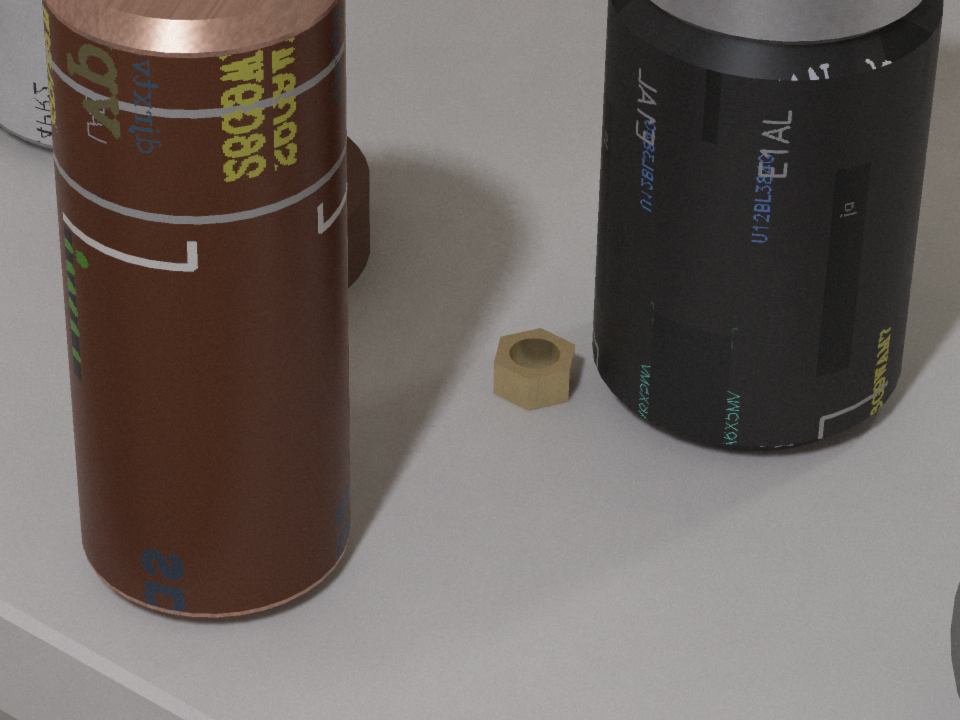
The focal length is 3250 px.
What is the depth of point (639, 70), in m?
0.63
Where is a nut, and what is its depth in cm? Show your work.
Pixel: (534, 369)
Edges: (494, 367), (573, 371)
Apparent size = sqrt((573 - 494)**2 + (371 - 367)**2) = 79 px
Actual size ~ 1.7 cm
Distance from the camera = focal length * actual size / apparent size = 3250 * 1.7 / 79 = 69.9 cm
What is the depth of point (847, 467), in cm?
67.0
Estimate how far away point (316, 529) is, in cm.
62.3
